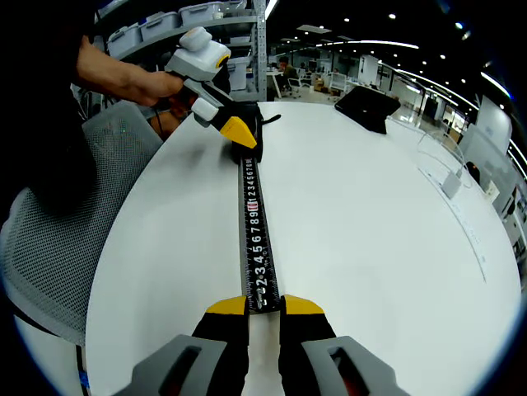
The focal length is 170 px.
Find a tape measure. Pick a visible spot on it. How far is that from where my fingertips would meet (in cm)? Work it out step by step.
Where the fingertips would meet: at (270, 290), depth ≈ 12.5 cm
Tape measure: at (260, 285), depth ≈ 11.6 cm
Ahead = object depth - fingertip depth = 11.6 - 12.5 = -0.9 cm
Right of the fingertips ≈ -0.7 cm
Down from the fingertips ≈ -0.9 cm
Total distance = √(ahead² + right² + down²) = √((-0.9)² + (-0.7)² + (-0.9)²) = 1.5 cm
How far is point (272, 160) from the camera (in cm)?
25.9
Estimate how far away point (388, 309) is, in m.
0.110
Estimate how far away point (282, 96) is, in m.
3.272
